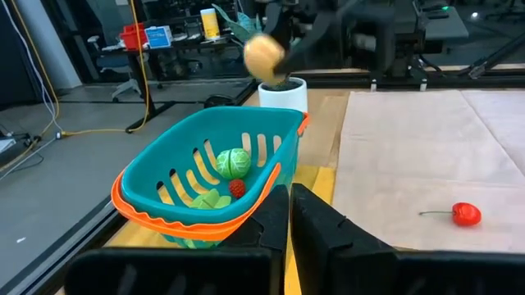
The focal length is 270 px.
L/R offset to the small red toy at [238, 187] from the tips? Round it. Write numbers in words. -> Five centimetres to the left
How much further along its pointing direction must the tool tip go to reach the level of the small red toy at [238, 187]? Round it. Write numbers in words. -> Twenty-two centimetres
